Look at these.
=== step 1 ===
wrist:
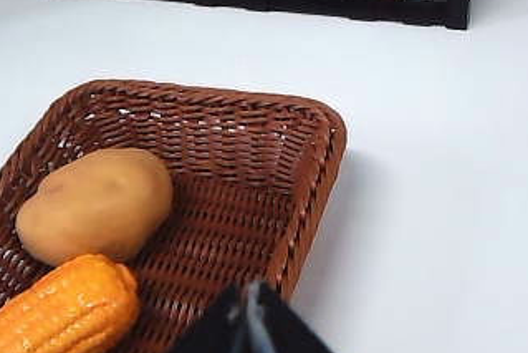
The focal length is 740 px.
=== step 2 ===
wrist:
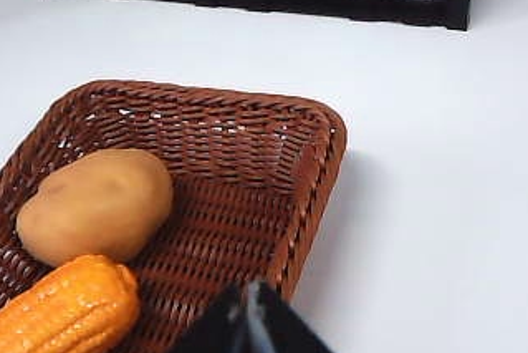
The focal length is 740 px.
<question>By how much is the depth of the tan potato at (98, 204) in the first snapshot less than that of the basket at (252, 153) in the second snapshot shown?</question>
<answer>67 mm</answer>
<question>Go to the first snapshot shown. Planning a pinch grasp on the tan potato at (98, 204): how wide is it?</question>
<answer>59 mm</answer>
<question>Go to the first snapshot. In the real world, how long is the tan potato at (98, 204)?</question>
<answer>85 mm</answer>
